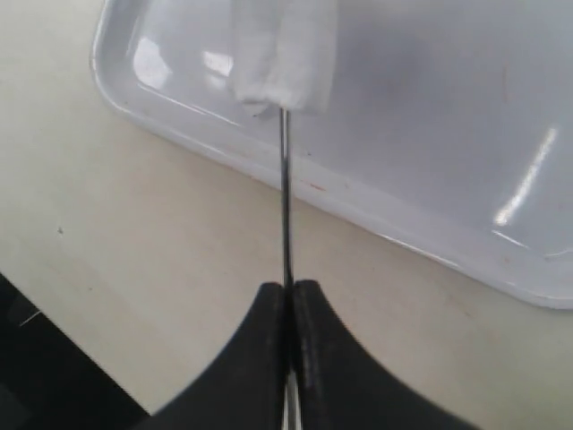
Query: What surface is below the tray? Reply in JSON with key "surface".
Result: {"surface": "pale beige tabletop"}
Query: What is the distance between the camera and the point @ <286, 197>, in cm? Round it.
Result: Roughly 21cm from the viewpoint.
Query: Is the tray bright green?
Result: No, it's pale greyish white.
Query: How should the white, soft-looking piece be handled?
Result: Grip it gently, since it looks soft and could be squashed or torn.
